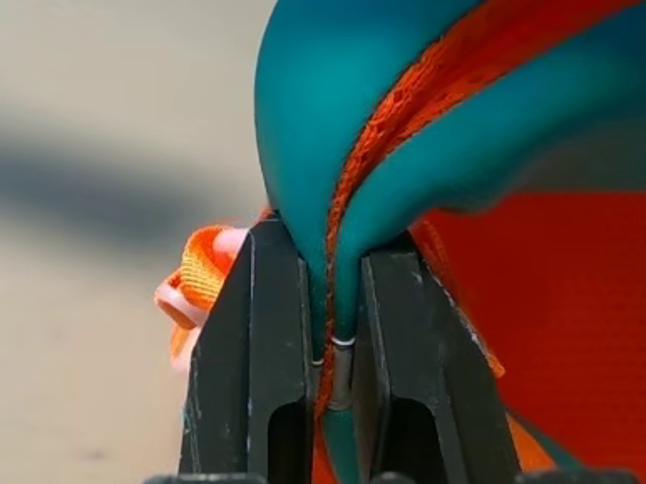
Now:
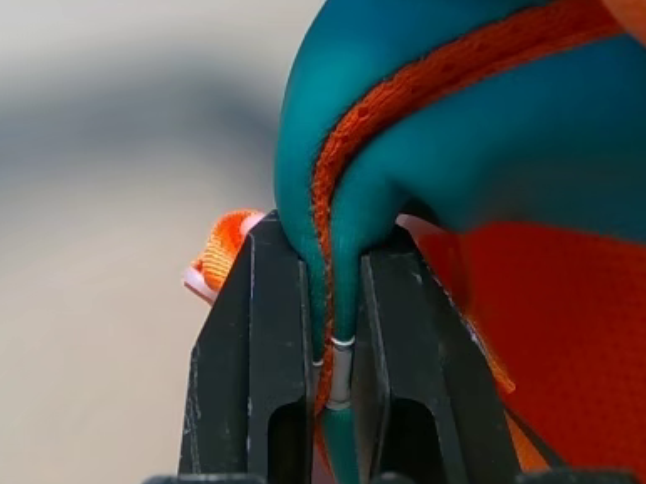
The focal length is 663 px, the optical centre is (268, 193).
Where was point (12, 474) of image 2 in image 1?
out of view
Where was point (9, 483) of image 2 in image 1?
out of view
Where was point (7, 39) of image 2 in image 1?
out of view
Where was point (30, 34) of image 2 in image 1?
out of view
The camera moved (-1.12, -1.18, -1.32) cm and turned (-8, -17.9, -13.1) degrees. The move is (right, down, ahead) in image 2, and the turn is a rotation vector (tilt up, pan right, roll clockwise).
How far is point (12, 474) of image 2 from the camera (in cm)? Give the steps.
In image 1: out of view, so can't triangulate
Depth by eye: about 22.8 cm
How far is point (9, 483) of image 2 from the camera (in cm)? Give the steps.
In image 1: out of view, so can't triangulate
Depth by eye: about 22.6 cm
